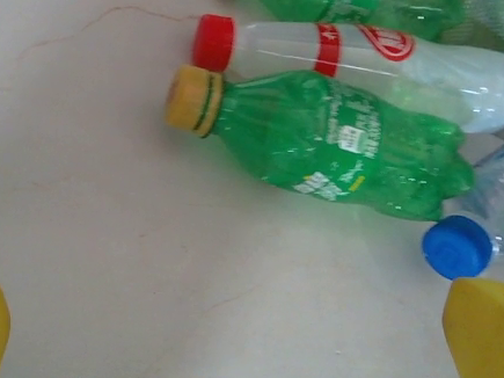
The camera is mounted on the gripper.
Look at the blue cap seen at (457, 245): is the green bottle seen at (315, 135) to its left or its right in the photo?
Left
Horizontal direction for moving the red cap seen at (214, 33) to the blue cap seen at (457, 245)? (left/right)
Right
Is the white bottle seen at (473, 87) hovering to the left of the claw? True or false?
False
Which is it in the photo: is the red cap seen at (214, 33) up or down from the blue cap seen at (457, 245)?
Up
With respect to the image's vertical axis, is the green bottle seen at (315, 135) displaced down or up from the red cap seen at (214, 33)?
Down
